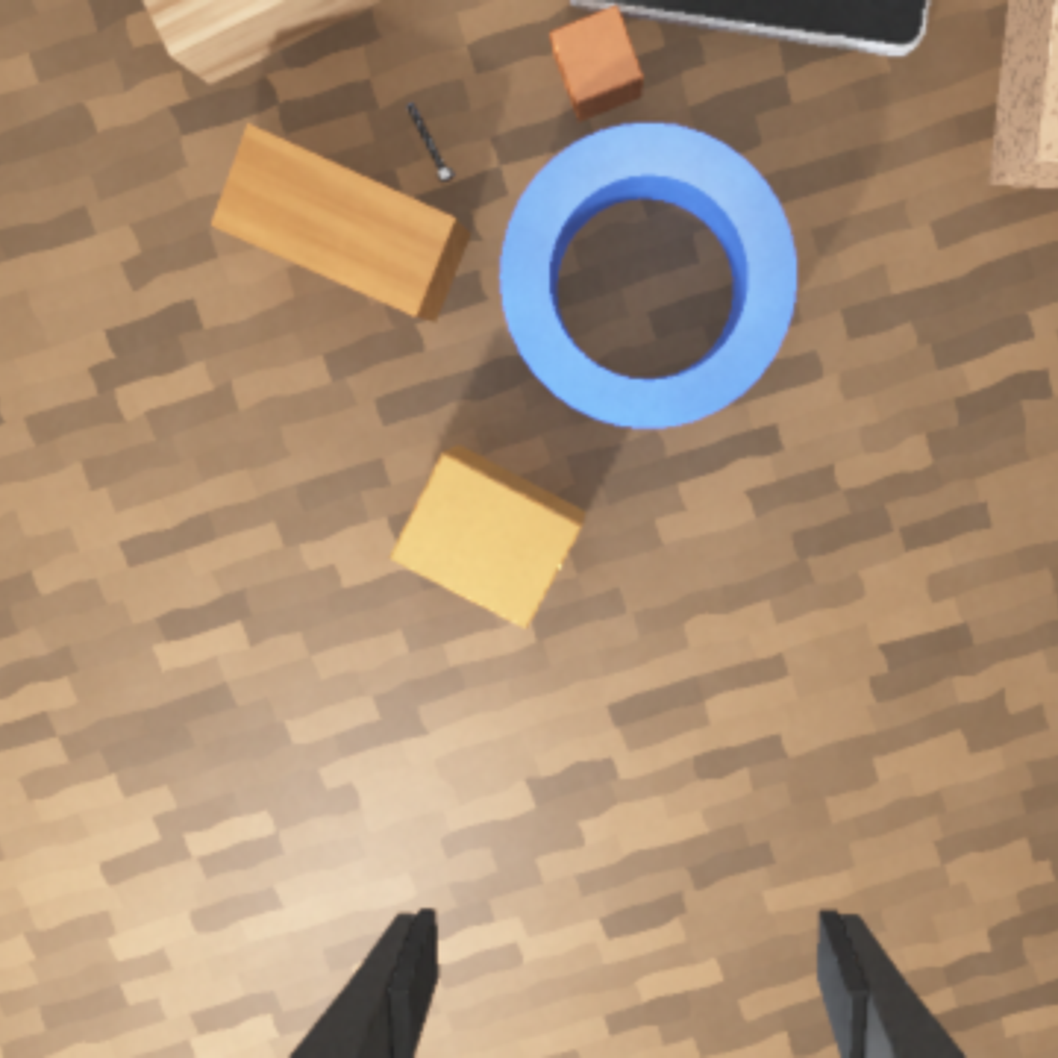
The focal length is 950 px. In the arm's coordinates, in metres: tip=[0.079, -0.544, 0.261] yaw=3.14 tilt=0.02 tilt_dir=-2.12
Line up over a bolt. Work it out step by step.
Bolt: pixel (430, 145)
Going straight down, the gripper lands at: (620, 528)
Error right in the image ≈ -0.078 m
Error up in the image ≈ 0.162 m
Image right, in the arm's axes = (cos(yaw), sin(yaw)) = (cos(3.14), sin(3.14)) = (-1.000, 0.002)
Image up, in the arm's axes = (-sin(yaw), cos(yaw)) = (-0.002, -1.000)
Move = error right × image right + error up × image up = -0.078 × (-1.000, 0.002) + 0.162 × (-0.002, -1.000) = (0.078, -0.162) m
New position = tip + move = (0.079, -0.544) + (0.078, -0.162) = (0.157, -0.706) m
Distance to move = √(0.078² + (-0.162)²) = 0.180 m
Lined up already (within 0.02 m)? 0.180 ≥ 0.02, so no
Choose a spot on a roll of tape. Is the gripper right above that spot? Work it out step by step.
Roll of tape: pixel (689, 186)
Going straight down, the gripper lands at: (620, 528)
Error right in the image ≈ 0.026 m
Error up in the image ≈ 0.138 m
Image right, in the arm's axes = (cos(yaw), sin(yaw)) = (cos(3.14), sin(3.14)) = (-1.000, 0.002)
Image up, in the arm's axes = (-sin(yaw), cos(yaw)) = (-0.002, -1.000)
Move = error right × image right + error up × image up = 0.026 × (-1.000, 0.002) + 0.138 × (-0.002, -1.000) = (-0.026, -0.138) m
New position = tip + move = (0.079, -0.544) + (-0.026, -0.138) = (0.053, -0.682) m
Distance to move = √((-0.026)² + (-0.138)²) = 0.140 m
Lined up (within 0.02 m)? 0.140 ≥ 0.02, so no
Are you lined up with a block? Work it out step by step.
Block: pixel (489, 536)
Going straight down, the gripper lands at: (620, 528)
Error right in the image ≈ -0.053 m
Error up in the image ≈ 0.003 m
Image right, in the arm's axes = (cos(yaw), sin(yaw)) = (cos(3.14), sin(3.14)) = (-1.000, 0.002)
Image up, in the arm's axes = (-sin(yaw), cos(yaw)) = (-0.002, -1.000)
Move = error right × image right + error up × image up = -0.053 × (-1.000, 0.002) + 0.003 × (-0.002, -1.000) = (0.053, -0.003) m
New position = tip + move = (0.079, -0.544) + (0.053, -0.003) = (0.132, -0.547) m
Distance to move = √(0.053² + (-0.003)²) = 0.053 m
Lined up (within 0.02 m)? 0.053 ≥ 0.02, so no
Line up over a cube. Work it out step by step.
Cube: pixel (598, 63)
Going straight down, the gripper lands at: (620, 528)
Error right in the image ≈ -0.008 m
Error up in the image ≈ 0.187 m
Image right, in the arm's axes = (cos(yaw), sin(yaw)) = (cos(3.14), sin(3.14)) = (-1.000, 0.002)
Image up, in the arm's axes = (-sin(yaw), cos(yaw)) = (-0.002, -1.000)
Move = error right × image right + error up × image up = -0.008 × (-1.000, 0.002) + 0.187 × (-0.002, -1.000) = (0.008, -0.187) m
New position = tip + move = (0.079, -0.544) + (0.008, -0.187) = (0.087, -0.731) m
Distance to move = √(0.008² + (-0.187)²) = 0.187 m
Lined up already (within 0.02 m)? 0.187 ≥ 0.02, so no
